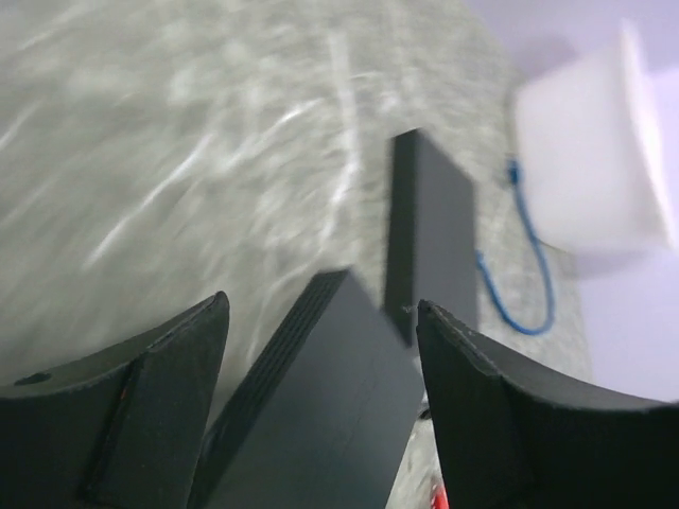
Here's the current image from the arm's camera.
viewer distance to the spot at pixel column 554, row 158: 50.8 cm.
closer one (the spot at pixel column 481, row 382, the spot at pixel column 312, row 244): The spot at pixel column 481, row 382.
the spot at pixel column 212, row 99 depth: 19.8 cm.
